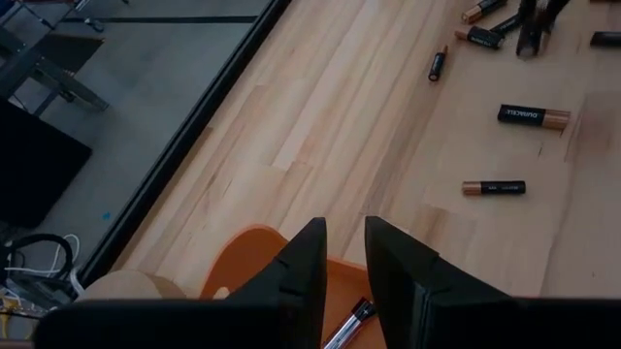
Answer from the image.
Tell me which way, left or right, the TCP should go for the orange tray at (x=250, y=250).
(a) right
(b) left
b
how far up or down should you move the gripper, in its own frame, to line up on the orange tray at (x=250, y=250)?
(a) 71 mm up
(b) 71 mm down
b
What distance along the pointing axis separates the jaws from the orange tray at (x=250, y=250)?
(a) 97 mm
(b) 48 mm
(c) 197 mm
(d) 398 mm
a
